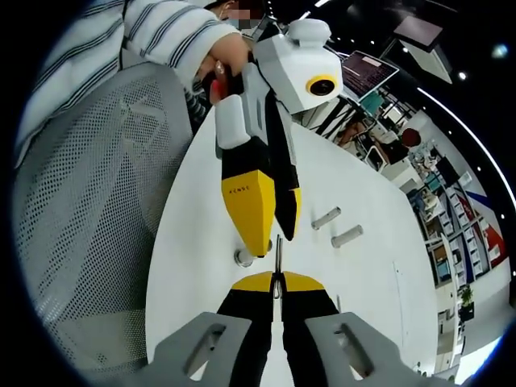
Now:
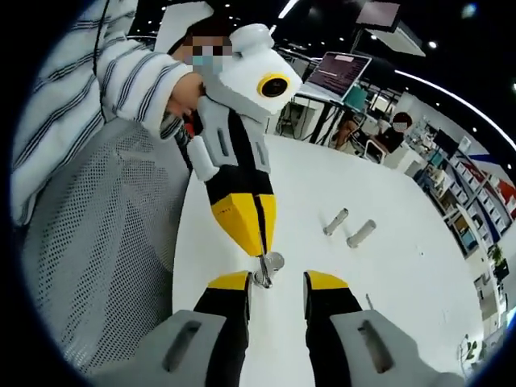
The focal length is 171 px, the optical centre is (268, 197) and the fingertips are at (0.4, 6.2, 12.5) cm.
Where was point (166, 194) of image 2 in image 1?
[164, 155]
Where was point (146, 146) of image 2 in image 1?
[155, 101]
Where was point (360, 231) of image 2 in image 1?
[346, 234]
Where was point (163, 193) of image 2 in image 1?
[161, 154]
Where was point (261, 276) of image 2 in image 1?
[246, 256]
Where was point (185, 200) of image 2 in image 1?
[182, 165]
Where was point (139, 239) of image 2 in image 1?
[128, 198]
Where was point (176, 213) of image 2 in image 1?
[170, 177]
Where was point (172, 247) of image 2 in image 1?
[159, 212]
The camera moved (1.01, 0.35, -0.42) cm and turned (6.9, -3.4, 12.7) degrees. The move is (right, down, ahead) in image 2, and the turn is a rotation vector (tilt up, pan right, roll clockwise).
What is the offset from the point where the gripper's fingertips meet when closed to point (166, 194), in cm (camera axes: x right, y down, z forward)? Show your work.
In image 1: (164, 155)
Lens distortion: too large to triangulate
Estimated depth ≈ 24.5 cm
Right of the camera ≈ -16.7 cm
Down from the camera ≈ -0.4 cm
From the fingertips = (right, down, depth) − fingertips = (-16.7, -0.4, 24.5) − (0.4, 6.2, 12.5) = (-17.1, -6.6, 12.0) cm
Would closing now pinch that exact spot? no
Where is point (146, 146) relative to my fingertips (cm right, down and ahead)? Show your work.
In image 1: (155, 101)
Lens distortion: too large to triangulate
Estimated depth ≈ 20.2 cm
Right of the camera ≈ -18.5 cm
Down from the camera ≈ -7.8 cm
From the fingertips = (right, down, depth) − fingertips = (-18.5, -7.8, 20.2) − (0.4, 6.2, 12.5) = (-18.9, -14.0, 7.7) cm
Would closing now pinch that exact spot? no
